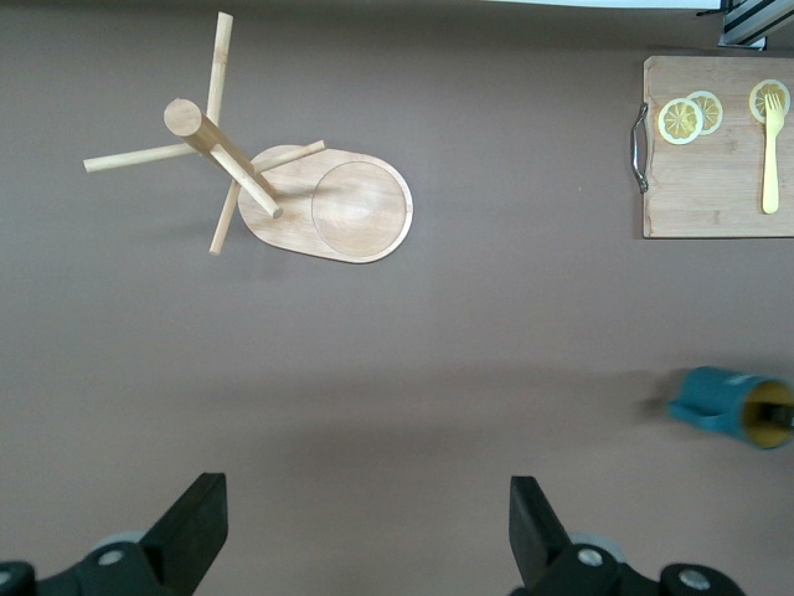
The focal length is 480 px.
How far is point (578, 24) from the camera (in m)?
0.630
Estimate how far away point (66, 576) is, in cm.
10.5
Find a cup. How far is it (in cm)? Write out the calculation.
Location: (718, 400)
Endpoints: (726, 434), (743, 373)
Size in the image = sqrt((743 - 726)^2 + (434 - 373)^2) = 63 px
Real size ≈ 7.9 cm
Depth = focal length * real size / size in the image = 480 * 7.9 / 63 = 60.2 cm
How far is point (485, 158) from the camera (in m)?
0.627
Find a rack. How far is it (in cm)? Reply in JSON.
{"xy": [330, 205], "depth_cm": 60.6}
